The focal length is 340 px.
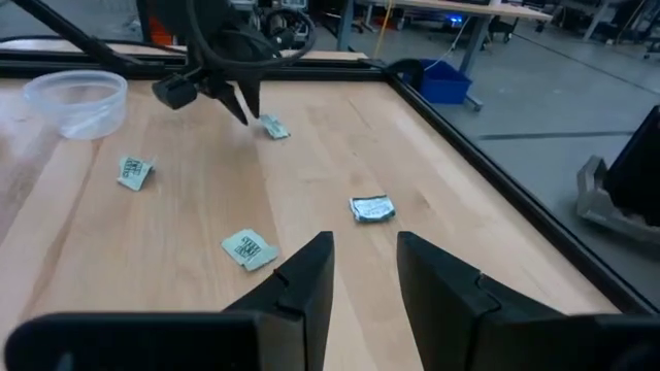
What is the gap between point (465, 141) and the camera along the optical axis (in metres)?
0.521

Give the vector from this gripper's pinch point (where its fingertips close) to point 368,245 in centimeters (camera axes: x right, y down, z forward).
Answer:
(2.7, 3.9, 22.9)

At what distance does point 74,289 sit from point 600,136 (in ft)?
10.735

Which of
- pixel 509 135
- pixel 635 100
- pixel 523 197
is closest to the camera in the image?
pixel 523 197

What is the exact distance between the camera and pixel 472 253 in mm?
350

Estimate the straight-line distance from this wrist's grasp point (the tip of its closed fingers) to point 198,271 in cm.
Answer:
22.5

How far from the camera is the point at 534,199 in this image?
419mm

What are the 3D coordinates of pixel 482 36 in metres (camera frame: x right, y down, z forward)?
(1.271, -1.286, 2.799)

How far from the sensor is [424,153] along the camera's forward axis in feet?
1.629

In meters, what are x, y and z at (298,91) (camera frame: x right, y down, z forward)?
(-0.061, -0.178, 0.609)

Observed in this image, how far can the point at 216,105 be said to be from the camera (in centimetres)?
52.5

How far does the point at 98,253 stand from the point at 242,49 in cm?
23.9

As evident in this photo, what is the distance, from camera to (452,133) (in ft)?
1.763

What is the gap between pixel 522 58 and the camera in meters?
3.993

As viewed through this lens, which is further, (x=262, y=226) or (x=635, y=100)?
(x=635, y=100)

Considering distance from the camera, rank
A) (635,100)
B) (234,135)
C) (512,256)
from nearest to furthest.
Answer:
(512,256) < (234,135) < (635,100)

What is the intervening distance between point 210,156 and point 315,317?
1.276ft

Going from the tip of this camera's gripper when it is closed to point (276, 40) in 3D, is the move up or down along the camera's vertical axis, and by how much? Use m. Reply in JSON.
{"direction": "up", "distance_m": 0.194}

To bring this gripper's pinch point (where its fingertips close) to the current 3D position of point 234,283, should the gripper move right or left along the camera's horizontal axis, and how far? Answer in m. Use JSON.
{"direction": "left", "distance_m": 0.093}

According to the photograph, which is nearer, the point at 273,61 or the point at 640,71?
the point at 273,61

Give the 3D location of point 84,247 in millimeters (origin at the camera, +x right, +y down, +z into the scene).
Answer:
(-218, 52, 291)

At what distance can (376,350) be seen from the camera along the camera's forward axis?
255 mm

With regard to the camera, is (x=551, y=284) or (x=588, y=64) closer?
(x=551, y=284)

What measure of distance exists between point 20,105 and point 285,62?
14.96 inches

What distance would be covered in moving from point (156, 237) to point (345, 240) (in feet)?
0.595

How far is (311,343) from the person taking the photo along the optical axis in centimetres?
6.6

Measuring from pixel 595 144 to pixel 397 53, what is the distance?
181.2 cm
